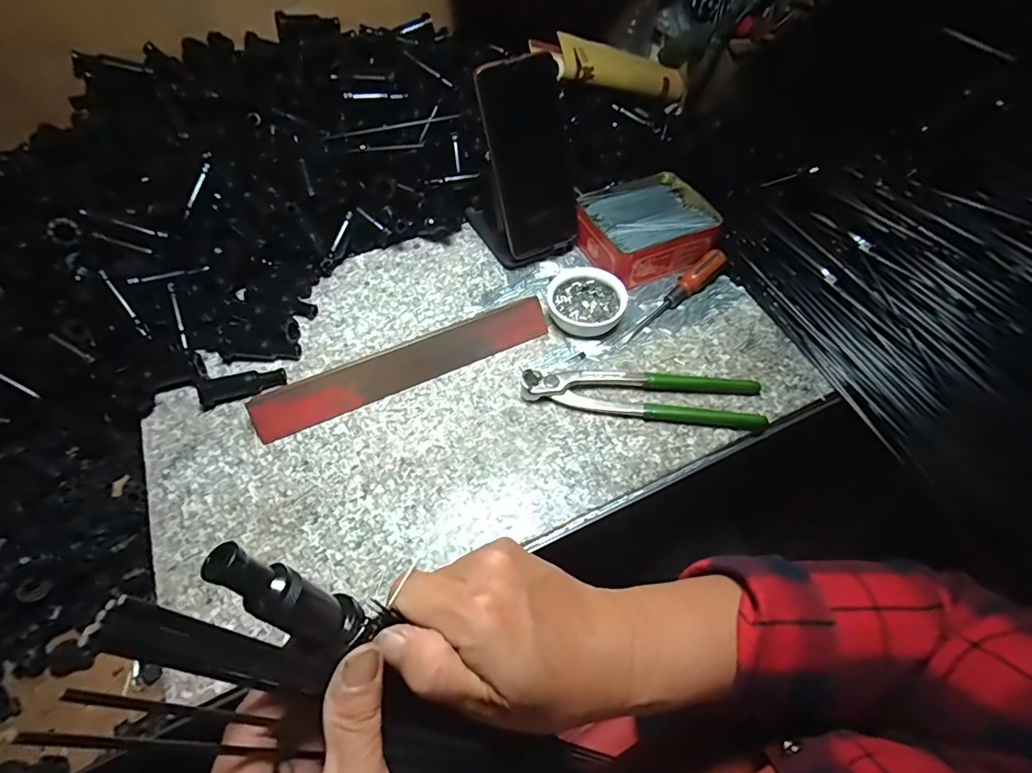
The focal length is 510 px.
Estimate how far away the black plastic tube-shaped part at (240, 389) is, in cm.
42.9
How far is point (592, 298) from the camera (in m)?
0.466
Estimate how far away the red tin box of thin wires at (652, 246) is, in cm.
52.8
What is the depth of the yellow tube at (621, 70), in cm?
63.2
